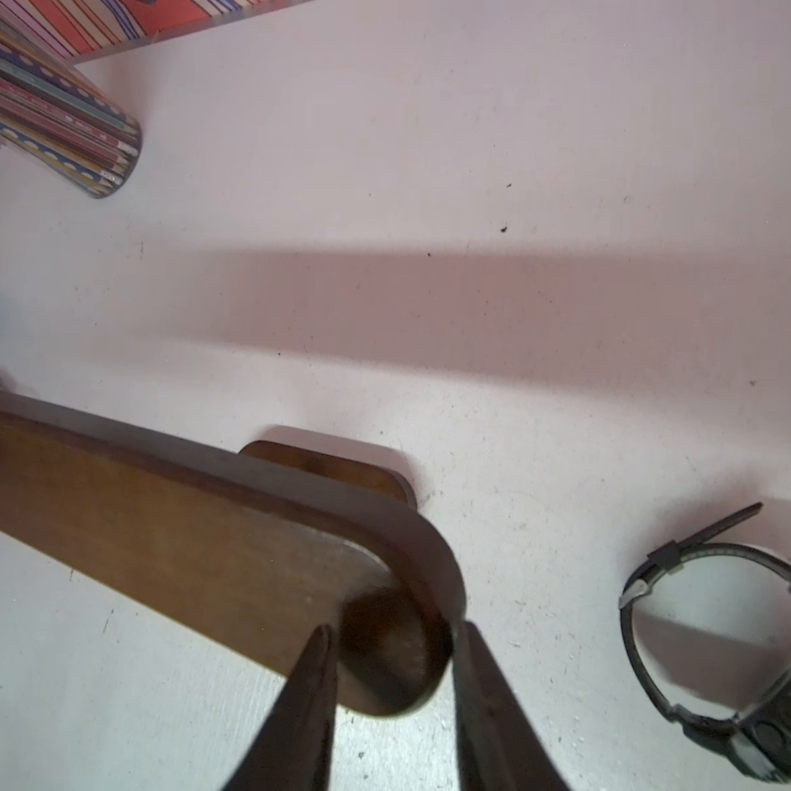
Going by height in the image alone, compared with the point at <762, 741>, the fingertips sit higher.
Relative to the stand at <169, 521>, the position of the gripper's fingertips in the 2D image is lower.
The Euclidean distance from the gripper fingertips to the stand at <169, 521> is 68 millimeters.
